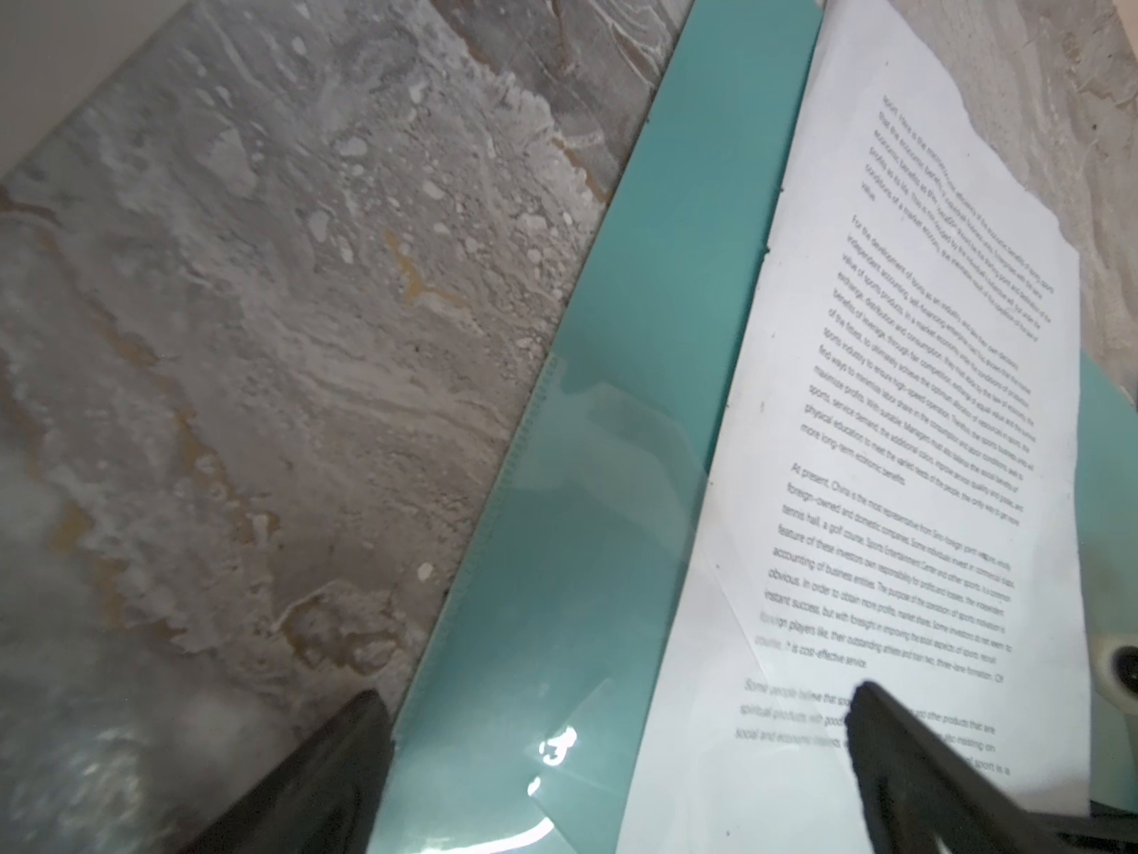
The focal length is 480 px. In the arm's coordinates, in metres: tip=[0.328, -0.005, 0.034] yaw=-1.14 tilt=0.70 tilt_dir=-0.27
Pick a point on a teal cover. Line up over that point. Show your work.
Teal cover: pixel (518, 727)
Spot straight below the gripper: (563, 665)
Offset right in the image ≈ -0.010 m
Offset up in the image ≈ -0.011 m
Image right, in the arm's axes = (cos(yaw), sin(yaw)) = (cos(-1.14), sin(-1.14)) = (0.418, -0.909)
Image up, in the arm's axes = (-sin(yaw), cos(yaw)) = (0.909, 0.418)
Move = offset right × image right + offset up × image up = -0.010 × (0.418, -0.909) + (-0.011) × (0.909, 0.418) = (-0.014, 0.004) m
New position = tip + move = (0.328, -0.005) + (-0.014, 0.004) = (0.314, -0.001) m
Distance to move = √((-0.014)² + 0.004²) = 0.015 m
Lined up already (within 0.02 m)? 0.015 < 0.02, so yes
